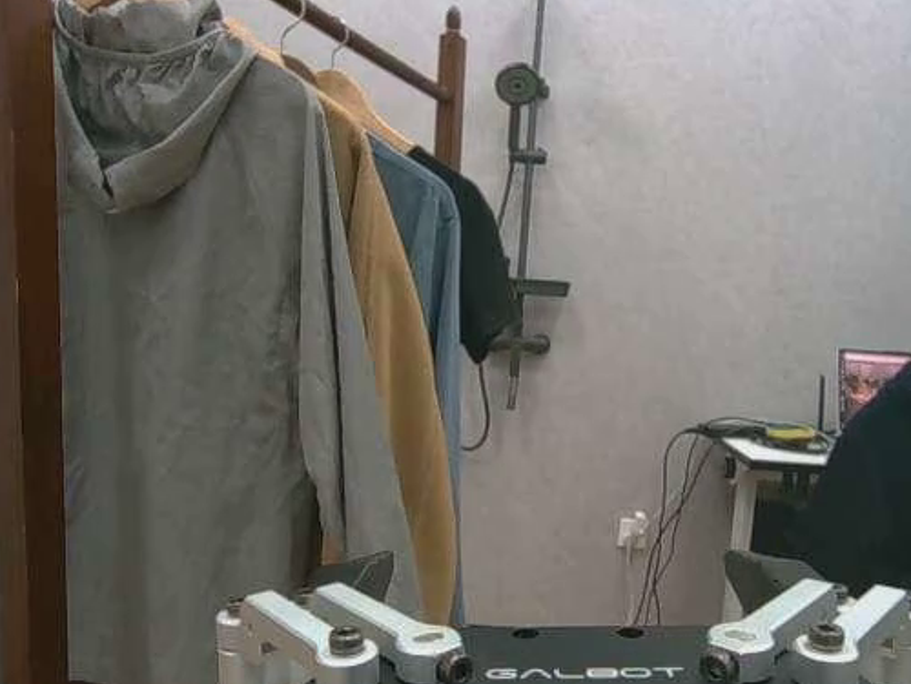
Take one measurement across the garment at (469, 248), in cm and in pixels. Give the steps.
Real span ≈ 23.6 cm
Opposite edges: (447, 166), (495, 338)
Span in pixels = sqrt((495 - 447)^2 + (338 - 166)^2) = 179 px
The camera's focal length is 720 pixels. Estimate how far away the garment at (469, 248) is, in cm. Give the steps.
Distance = focal length * real span / span in pixels = 720 * 23.6 / 179 = 94.9 cm
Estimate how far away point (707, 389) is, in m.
2.093
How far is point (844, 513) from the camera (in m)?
1.319
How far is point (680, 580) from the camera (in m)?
2.133
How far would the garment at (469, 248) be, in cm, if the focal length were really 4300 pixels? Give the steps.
Distance = focal length * real span / span in pixels = 4300 * 23.6 / 179 = 566.9 cm
